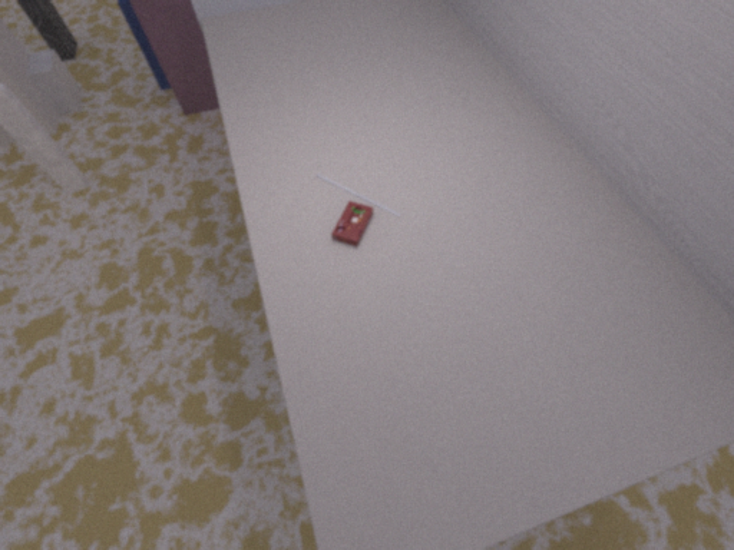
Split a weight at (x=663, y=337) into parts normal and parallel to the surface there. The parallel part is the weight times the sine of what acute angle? 0°.
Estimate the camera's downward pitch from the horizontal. 59°.
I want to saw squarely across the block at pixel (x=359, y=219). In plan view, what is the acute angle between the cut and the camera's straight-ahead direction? 69°.
